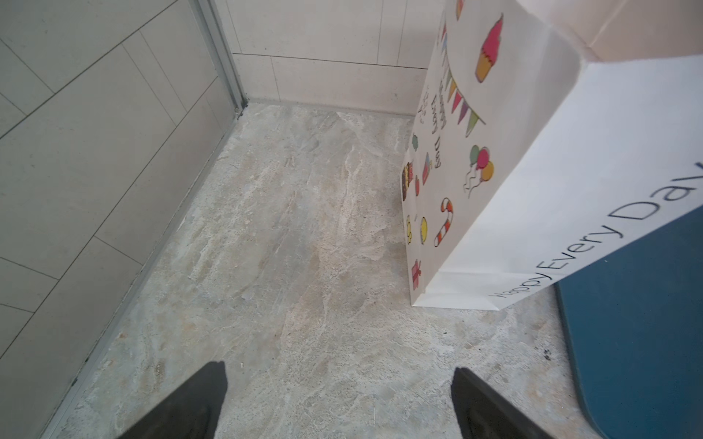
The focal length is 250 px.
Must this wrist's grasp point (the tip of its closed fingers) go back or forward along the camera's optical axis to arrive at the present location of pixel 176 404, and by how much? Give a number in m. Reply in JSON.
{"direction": "back", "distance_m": 0.025}

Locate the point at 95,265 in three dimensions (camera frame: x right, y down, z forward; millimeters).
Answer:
(-329, 42, 331)

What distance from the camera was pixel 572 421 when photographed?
0.832ft

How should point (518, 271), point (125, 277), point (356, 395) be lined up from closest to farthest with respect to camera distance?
point (518, 271) → point (356, 395) → point (125, 277)

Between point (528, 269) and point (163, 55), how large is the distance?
558 mm

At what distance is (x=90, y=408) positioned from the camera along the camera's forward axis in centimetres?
26.8

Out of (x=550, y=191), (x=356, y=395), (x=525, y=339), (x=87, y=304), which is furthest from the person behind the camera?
(x=87, y=304)

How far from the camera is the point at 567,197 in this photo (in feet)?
0.453

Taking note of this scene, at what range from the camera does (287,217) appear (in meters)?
0.387

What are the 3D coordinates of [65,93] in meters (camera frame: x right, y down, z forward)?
(-0.313, -0.149, 0.281)

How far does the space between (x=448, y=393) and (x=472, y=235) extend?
19.0 centimetres

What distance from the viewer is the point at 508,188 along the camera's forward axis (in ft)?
0.441

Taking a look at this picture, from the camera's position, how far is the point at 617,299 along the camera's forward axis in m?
0.307

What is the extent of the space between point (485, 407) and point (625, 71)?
11.6cm

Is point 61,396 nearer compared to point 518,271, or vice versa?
point 518,271

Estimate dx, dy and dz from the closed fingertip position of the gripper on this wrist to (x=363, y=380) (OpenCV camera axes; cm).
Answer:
(2.7, 10.4, 18.2)

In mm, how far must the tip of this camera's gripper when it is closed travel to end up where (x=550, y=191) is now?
143

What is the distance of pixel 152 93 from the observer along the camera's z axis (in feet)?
1.255

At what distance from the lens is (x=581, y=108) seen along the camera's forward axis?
9.7 cm

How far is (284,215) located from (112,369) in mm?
267

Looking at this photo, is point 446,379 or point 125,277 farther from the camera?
point 125,277

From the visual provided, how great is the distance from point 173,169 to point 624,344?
2.228 ft

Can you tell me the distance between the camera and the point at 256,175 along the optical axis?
43.1 cm

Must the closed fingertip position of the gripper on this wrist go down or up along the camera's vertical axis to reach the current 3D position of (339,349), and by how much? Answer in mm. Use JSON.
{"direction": "down", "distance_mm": 80}

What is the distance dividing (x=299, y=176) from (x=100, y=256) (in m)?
0.298

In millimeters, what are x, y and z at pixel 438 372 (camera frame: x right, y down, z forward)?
(112, 148, 278)

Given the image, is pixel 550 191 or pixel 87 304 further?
pixel 87 304
